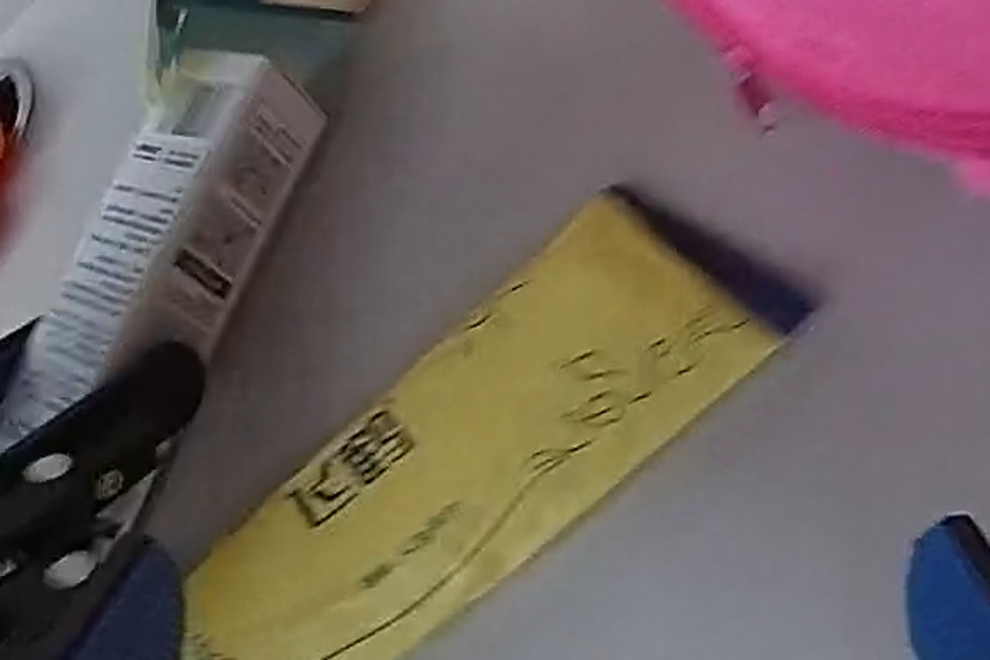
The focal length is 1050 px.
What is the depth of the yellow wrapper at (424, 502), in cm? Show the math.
Physical size ≈ 3.9 cm
Edge pixels: (355, 422), (496, 584)
Size in pixels = sqrt((496 - 355)^2 + (584 - 422)^2) = 215 px
Depth = focal length * physical size / size in pixels = 1050 * 3.9 / 215 = 19.0 cm
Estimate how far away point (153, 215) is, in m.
0.211
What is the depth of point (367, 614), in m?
0.177
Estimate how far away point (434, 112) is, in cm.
24.0
